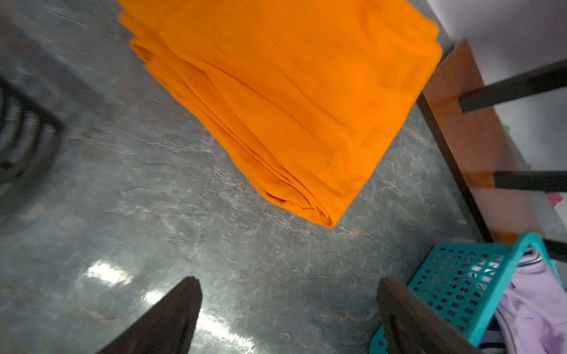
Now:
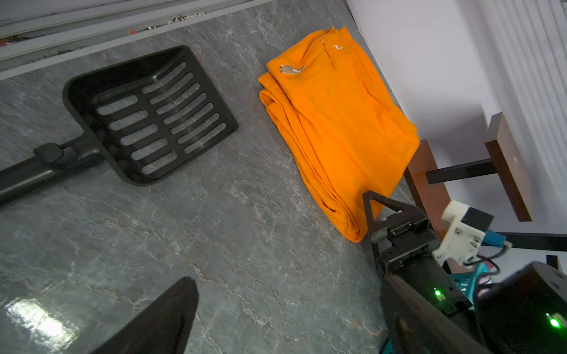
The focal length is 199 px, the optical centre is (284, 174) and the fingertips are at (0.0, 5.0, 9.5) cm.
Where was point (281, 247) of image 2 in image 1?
[214, 259]
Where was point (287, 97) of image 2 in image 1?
[162, 43]
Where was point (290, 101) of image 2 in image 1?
[169, 49]
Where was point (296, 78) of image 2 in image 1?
[161, 3]
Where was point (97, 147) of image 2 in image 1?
out of view
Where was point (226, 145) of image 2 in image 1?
[95, 146]
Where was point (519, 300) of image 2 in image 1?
out of view
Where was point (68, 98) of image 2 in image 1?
out of view
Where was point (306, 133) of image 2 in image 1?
[219, 96]
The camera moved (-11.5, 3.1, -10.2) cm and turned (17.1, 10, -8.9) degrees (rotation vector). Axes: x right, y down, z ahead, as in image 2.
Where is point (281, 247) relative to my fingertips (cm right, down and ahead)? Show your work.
Same point in image 1: (214, 259)
Lens distortion: small
Corrected for the turn = (214, 259) rotated by (-17.1, -10, 8.9) degrees = (129, 336)
Parallax in x = 129 - 281 = -152 px
Pixels from centre = 129 - 284 = -155 px
Depth = (focal length · move right - pixels from centre · move ahead) / parallax = (199 · (-11.5) - (-155) · (-10.2)) / (-152) = (-2288.5 - 1581) / (-152) = -3869.5 / (-152) = 25.5 cm
Right of the camera ≈ -0.3 cm
Down from the camera ≈ 8.8 cm
From the fingertips = (right, down, depth) - fingertips = (-0.3, 8.8, 25.5) - (0.0, 5.0, 9.5) = (-0.3, 3.8, 16.0) cm
If I closed now, would that point be between the fingertips? no
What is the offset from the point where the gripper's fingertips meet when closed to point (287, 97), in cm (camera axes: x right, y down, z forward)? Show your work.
Same point in image 1: (162, 43)
Lens distortion: small
Corrected for the turn = (162, 43) rotated by (-17.1, -10, 8.9) degrees = (150, 88)
Parallax in x = 150 - 287 = -137 px
Pixels from centre = 150 - 284 = -134 px
Depth = (focal length · move right - pixels from centre · move ahead) / parallax = (199 · (-11.5) - (-134) · (-10.2)) / (-137) = (-2288.5 - 1366.8) / (-137) = -3655.3 / (-137) = 26.7 cm
Right of the camera ≈ 0.5 cm
Down from the camera ≈ -9.7 cm
From the fingertips = (right, down, depth) - fingertips = (0.5, -9.7, 26.7) - (0.0, 5.0, 9.5) = (0.5, -14.7, 17.2) cm
If I closed now, would that point be between the fingertips? no
